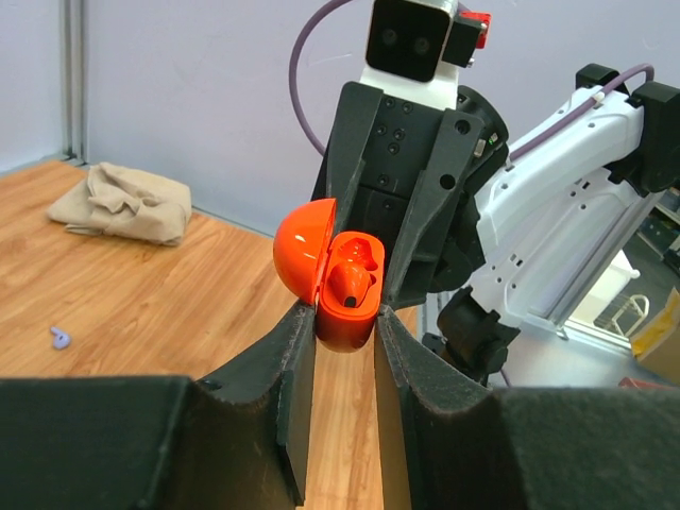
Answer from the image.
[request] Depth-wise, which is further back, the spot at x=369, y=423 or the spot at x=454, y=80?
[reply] Checking the spot at x=369, y=423 against the spot at x=454, y=80, the farther from the camera turns out to be the spot at x=369, y=423.
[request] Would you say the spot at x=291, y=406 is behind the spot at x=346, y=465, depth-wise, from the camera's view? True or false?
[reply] false
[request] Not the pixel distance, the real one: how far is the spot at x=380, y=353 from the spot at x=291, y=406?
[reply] The Euclidean distance from the spot at x=380, y=353 to the spot at x=291, y=406 measures 31 mm.
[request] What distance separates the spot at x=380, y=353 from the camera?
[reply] The spot at x=380, y=353 lies at roughly 107 mm from the camera.
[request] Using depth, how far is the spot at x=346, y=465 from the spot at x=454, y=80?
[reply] Between the spot at x=346, y=465 and the spot at x=454, y=80, the distance is 378 mm.
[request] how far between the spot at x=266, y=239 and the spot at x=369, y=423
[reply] From the spot at x=266, y=239 to the spot at x=369, y=423 it is 391 mm.
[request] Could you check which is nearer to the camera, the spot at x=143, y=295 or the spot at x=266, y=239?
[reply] Of the spot at x=143, y=295 and the spot at x=266, y=239, the lower depth value goes to the spot at x=143, y=295.
